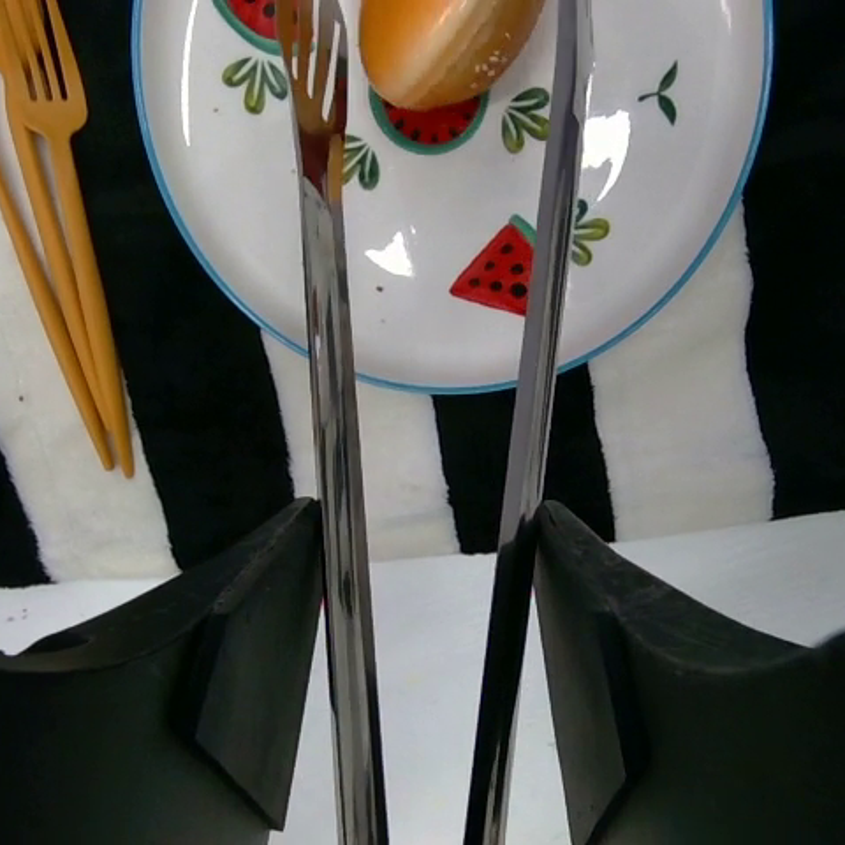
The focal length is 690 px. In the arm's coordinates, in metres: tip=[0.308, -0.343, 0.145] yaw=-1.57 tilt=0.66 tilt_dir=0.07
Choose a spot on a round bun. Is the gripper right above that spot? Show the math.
Round bun: pixel (435, 53)
Spot straight below the gripper: (460, 404)
Gap right in the picture ≈ -0.004 m
Gap up in the picture ≈ 0.112 m
Picture right, in the arm's axes = (cos(yaw), sin(yaw)) = (cos(-1.57), sin(-1.57)) = (0.001, -1.000)
Picture up, in the arm's axes = (-sin(yaw), cos(yaw)) = (1.000, 0.001)
Move = gap right × picture right + gap up × picture up = -0.004 × (0.001, -1.000) + 0.112 × (1.000, 0.001) = (0.112, 0.004) m
Goal = tip + move = (0.308, -0.343) + (0.112, 0.004) = (0.420, -0.339) m
Length of the move = √(0.112² + 0.004²) = 0.112 m
Lined up (within 0.02 m)? 0.112 ≥ 0.02, so no
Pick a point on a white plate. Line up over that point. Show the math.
White plate: pixel (669, 154)
Spot straight below the gripper: (460, 404)
Gap right in the picture ≈ 0.072 m
Gap up in the picture ≈ 0.087 m
Picture right, in the arm's axes = (cos(yaw), sin(yaw)) = (cos(-1.57), sin(-1.57)) = (0.001, -1.000)
Picture up, in the arm's axes = (-sin(yaw), cos(yaw)) = (1.000, 0.001)
Move = gap right × picture right + gap up × picture up = 0.072 × (0.001, -1.000) + 0.087 × (1.000, 0.001) = (0.087, -0.072) m
Goal = tip + move = (0.308, -0.343) + (0.087, -0.072) = (0.395, -0.415) m
Length of the move = √(0.087² + (-0.072)²) = 0.113 m
Lined up to begin with (within 0.02 m)? 0.113 ≥ 0.02, so no
